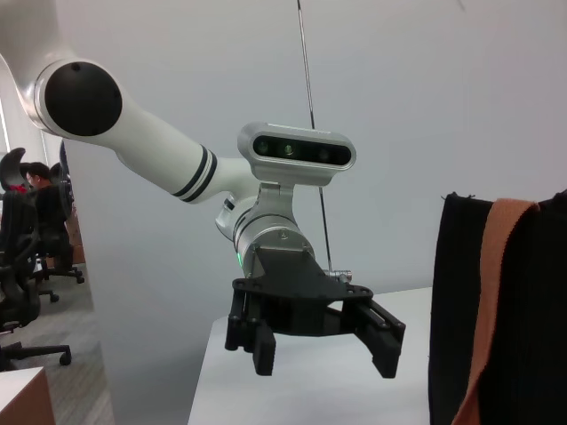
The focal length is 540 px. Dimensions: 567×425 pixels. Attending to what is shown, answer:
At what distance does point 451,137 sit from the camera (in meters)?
0.818

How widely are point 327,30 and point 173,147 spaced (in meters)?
0.385

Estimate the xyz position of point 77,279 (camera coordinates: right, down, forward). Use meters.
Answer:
(-1.504, 0.491, 3.981)

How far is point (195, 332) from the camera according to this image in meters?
0.861

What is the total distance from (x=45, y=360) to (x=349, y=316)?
263.6 centimetres

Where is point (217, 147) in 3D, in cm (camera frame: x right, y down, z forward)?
(-10.0, -9.9, 81.5)

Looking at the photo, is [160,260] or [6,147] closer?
[160,260]

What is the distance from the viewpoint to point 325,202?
0.828 metres

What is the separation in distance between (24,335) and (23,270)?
52.5cm

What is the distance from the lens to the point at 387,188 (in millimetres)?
827

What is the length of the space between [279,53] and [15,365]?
2439 mm

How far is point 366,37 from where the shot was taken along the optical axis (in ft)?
2.620

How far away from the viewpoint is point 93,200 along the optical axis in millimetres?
831

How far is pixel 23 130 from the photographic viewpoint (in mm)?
3654

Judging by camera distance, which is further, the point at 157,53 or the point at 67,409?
the point at 67,409

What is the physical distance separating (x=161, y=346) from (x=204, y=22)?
502 millimetres

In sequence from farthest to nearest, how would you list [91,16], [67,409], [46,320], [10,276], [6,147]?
[6,147] → [46,320] → [10,276] → [67,409] → [91,16]

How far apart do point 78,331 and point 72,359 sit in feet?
1.305

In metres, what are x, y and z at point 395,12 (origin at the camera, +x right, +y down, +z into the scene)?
(0.164, -0.293, 0.794)

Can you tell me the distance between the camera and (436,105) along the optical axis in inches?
31.95

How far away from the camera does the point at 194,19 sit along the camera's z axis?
790 millimetres

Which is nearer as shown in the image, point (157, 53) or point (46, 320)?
point (157, 53)

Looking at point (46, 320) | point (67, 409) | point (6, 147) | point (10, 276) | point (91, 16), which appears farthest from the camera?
point (6, 147)
